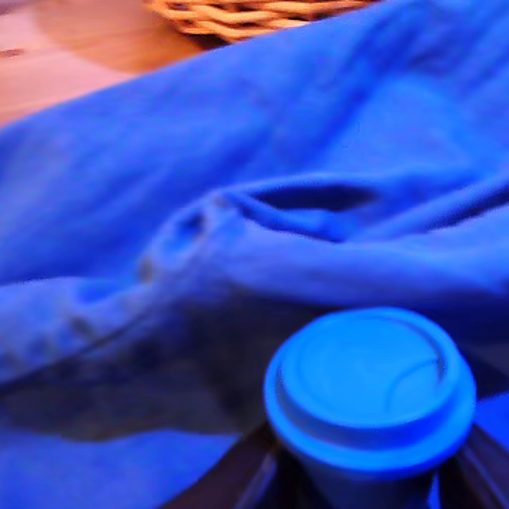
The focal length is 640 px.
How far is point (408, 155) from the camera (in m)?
0.192
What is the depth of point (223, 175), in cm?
17.6
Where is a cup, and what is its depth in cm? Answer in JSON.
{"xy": [370, 390], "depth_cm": 9.6}
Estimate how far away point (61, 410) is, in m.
0.130
